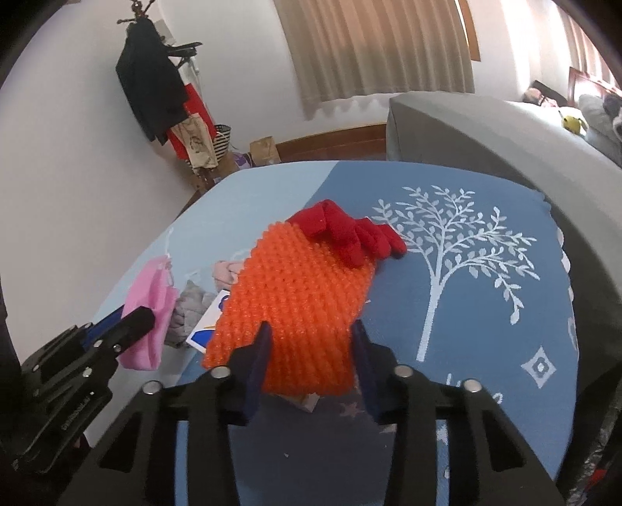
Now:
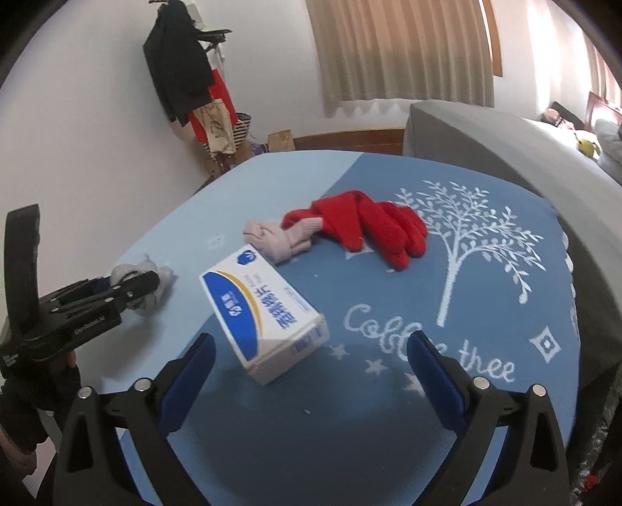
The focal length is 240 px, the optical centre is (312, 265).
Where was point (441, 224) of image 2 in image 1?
[422, 239]
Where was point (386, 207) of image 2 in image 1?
[360, 228]
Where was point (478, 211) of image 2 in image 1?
[463, 217]
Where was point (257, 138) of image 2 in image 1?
[239, 148]
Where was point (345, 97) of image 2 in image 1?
[324, 98]
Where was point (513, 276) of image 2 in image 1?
[504, 292]
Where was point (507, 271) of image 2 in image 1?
[497, 286]
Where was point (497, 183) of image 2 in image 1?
[483, 181]
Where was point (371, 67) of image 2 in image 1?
[346, 64]
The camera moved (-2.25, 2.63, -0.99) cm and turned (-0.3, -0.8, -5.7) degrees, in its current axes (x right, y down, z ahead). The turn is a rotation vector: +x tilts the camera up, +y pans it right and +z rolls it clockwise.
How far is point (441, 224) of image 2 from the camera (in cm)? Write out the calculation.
Match in image 1: (422, 239)
Lens distortion: too large to triangulate
Estimated depth ≈ 21.5 cm
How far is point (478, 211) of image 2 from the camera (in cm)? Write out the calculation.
Match in image 1: (463, 217)
Lens distortion: too large to triangulate
Estimated depth ≈ 22.0 cm
